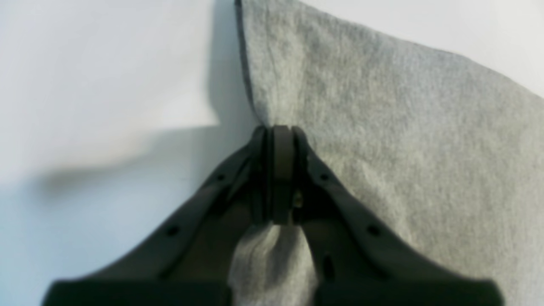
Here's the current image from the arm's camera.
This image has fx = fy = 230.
The actual distance between pixel (391,48) and pixel (332,14) is close to 38 millimetres.
Looking at pixel (58,127) and pixel (332,14), what sits nearer the lens is pixel (58,127).
Of pixel (339,249) and pixel (520,46), the shallower in depth is pixel (339,249).
